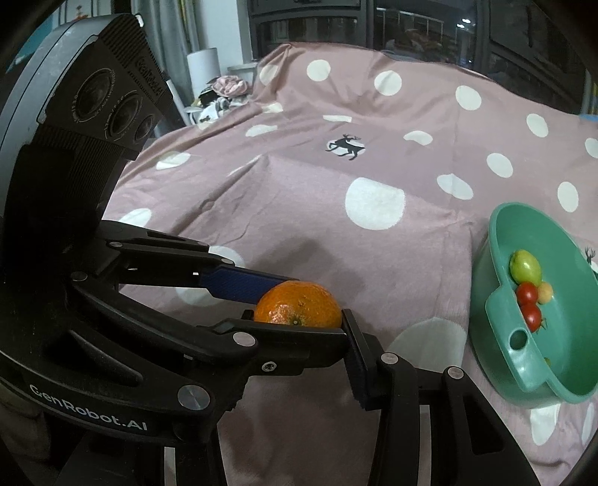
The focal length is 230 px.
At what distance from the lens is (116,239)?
0.09 meters

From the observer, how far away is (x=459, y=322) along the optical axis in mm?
131

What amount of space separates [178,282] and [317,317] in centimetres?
7.5

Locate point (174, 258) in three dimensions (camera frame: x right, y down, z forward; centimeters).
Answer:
(-6.1, 0.2, 10.5)

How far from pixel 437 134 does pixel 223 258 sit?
20.53 inches

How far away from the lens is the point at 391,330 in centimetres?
15.4

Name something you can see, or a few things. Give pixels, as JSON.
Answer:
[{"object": "small pale fruit", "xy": [545, 292]}, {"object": "green fruit", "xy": [525, 267]}]

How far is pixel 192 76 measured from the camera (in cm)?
81.7

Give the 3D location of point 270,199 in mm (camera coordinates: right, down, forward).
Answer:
(-32, -67, 272)

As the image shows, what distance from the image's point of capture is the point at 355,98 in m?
0.47

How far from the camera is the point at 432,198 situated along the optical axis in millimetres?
275

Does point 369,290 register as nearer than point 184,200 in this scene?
Yes

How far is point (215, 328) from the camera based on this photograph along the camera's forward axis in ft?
0.22

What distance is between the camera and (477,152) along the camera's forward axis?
1.134 feet

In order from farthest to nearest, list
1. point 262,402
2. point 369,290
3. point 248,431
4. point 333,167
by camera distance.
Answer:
1. point 333,167
2. point 369,290
3. point 262,402
4. point 248,431

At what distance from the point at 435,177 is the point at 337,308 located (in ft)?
1.08

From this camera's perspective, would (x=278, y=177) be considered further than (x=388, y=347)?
Yes

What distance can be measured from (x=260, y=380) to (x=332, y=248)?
0.458 ft
